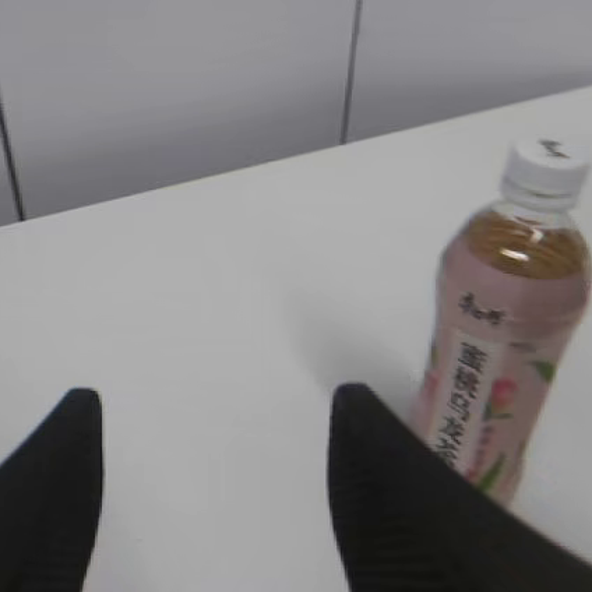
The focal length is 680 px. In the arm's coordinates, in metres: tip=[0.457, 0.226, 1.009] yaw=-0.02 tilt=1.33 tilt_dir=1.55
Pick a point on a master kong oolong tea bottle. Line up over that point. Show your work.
Master kong oolong tea bottle: at (504, 341)
Going straight down, the gripper lands: below the image
Offset right in the image ≈ 0.128 m
Offset up in the image ≈ 0.143 m
Image right, in the arm's axes = (cos(yaw), sin(yaw)) = (cos(-0.02), sin(-0.02)) = (1.000, -0.020)
Image up, in the arm's axes = (-sin(yaw), cos(yaw)) = (0.020, 1.000)
Move = offset right × image right + offset up × image up = 0.128 × (1.000, -0.020) + 0.143 × (0.020, 1.000) = (0.131, 0.140) m
Target = tip + move = (0.457, 0.226) + (0.131, 0.140) = (0.588, 0.366) m
Length of the move = √(0.131² + 0.140²) = 0.192 m
Lined up before moving (within 0.02 m)? 0.192 ≥ 0.02, so no
